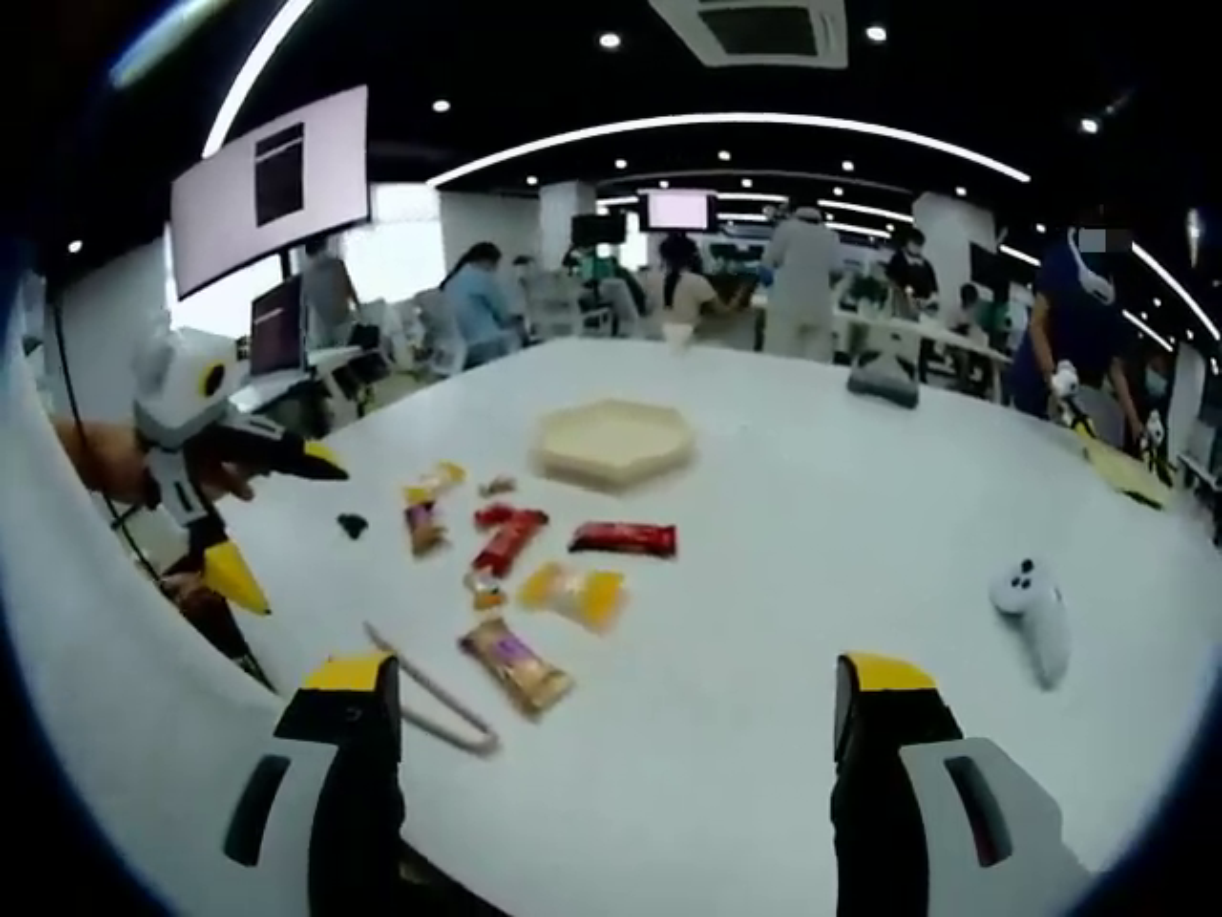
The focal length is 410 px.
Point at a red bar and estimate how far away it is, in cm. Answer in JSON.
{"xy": [621, 539], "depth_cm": 34.9}
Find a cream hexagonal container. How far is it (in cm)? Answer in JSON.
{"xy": [613, 442], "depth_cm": 53.7}
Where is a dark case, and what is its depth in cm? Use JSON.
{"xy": [884, 379], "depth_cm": 69.8}
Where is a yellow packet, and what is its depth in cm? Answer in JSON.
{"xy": [573, 595], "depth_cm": 28.5}
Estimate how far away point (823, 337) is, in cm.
219.5
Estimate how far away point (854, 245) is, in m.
4.636
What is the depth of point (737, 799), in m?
0.158
